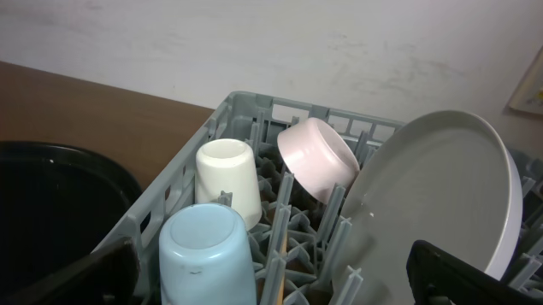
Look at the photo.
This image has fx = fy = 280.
<question>what is distance of the blue cup near x=208, y=254 to the camera
In metres, please. Roughly is fine.</question>
<answer>0.16 m</answer>
<question>Does the point at x=97, y=164 sit beyond the 0.2 m mark from the camera? Yes or no?</question>
<answer>yes</answer>
<question>Tell me how far it is between the point at x=264, y=293 and the blue cup near x=208, y=254. In metres, please. Roughly is fine.</question>
<answer>0.11 m</answer>
<question>Give me the range from the camera to the point at x=264, y=293. In metres, please. Roughly is fine.</question>
<answer>0.25 m</answer>
